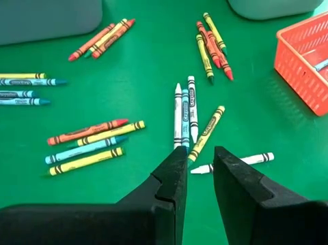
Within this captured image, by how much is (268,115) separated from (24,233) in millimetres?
274

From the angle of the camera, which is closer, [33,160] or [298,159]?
[298,159]

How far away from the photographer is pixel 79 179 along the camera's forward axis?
24.7cm

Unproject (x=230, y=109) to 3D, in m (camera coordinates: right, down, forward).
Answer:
(0.082, -0.016, 0.271)

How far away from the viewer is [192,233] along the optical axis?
213 mm

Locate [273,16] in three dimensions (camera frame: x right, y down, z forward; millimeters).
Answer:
(170, -166, 329)

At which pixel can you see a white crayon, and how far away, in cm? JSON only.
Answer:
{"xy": [257, 159], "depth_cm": 23.5}

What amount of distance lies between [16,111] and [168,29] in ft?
0.78

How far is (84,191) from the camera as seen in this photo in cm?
24.1

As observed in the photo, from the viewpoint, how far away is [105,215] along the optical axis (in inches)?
1.37

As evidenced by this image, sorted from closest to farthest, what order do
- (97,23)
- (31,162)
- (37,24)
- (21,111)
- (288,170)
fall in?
(288,170), (31,162), (21,111), (37,24), (97,23)

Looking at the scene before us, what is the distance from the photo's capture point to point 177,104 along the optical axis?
0.889 ft

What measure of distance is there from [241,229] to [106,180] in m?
0.20

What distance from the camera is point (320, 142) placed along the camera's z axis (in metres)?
0.24

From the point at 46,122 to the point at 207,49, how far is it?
0.23 meters

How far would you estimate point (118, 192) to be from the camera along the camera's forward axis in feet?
0.78

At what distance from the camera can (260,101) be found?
0.897ft

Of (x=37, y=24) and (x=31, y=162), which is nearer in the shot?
(x=31, y=162)

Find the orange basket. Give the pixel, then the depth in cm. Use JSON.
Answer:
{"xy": [307, 82], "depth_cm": 23.9}
